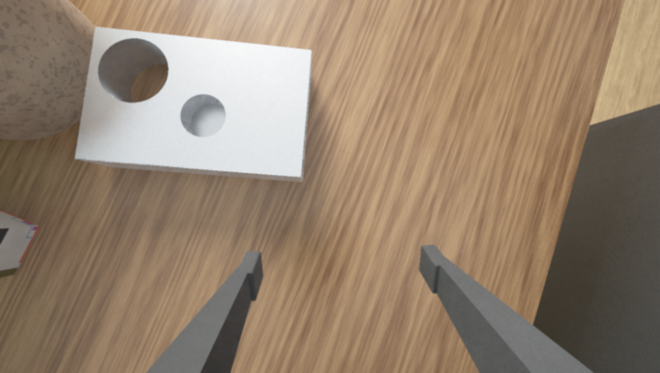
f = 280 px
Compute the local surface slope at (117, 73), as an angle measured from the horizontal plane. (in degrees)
around 90°
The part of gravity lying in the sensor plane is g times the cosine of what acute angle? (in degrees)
around 84°
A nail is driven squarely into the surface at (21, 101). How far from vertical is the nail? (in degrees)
around 88°
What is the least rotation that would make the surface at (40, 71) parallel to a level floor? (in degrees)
around 88°
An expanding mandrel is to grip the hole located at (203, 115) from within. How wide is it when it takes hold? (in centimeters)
around 3 cm
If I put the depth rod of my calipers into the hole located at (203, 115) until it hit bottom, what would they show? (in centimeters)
around 2 cm
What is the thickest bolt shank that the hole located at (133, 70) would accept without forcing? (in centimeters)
around 5 cm
